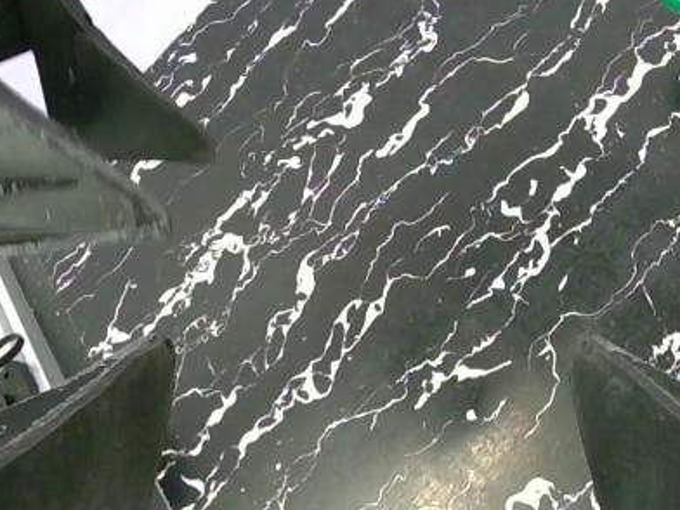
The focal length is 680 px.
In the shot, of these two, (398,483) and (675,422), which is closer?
(675,422)

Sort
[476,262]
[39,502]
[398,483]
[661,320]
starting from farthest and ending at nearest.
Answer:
[476,262] → [398,483] → [661,320] → [39,502]

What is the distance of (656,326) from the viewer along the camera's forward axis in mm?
362

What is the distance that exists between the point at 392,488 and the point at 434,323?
0.339ft

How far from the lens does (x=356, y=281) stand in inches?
18.40

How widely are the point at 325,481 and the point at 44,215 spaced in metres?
0.255

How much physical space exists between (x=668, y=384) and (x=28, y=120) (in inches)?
8.09

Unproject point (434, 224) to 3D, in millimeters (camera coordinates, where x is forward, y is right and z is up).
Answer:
(455, 64, 20)

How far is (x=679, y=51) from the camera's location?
0.419 m

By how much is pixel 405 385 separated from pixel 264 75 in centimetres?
31.1

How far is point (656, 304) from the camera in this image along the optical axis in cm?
36.7

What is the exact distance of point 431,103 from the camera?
0.496 m

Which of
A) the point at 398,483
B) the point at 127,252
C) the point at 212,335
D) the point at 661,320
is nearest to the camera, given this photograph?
the point at 661,320

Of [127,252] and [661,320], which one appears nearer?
[661,320]

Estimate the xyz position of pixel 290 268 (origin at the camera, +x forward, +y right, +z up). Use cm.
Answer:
(49.9, -3.5, -1.0)

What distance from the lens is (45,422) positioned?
0.098 meters

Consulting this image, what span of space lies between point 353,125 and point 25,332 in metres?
0.337

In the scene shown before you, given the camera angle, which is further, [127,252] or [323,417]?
[127,252]

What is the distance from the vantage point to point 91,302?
587mm

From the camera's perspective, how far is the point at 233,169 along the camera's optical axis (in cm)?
56.7

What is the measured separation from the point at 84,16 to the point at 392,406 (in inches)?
10.70

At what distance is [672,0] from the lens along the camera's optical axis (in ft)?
1.204

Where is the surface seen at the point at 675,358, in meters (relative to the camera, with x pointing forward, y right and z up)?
(0.352, 0.180, -0.055)
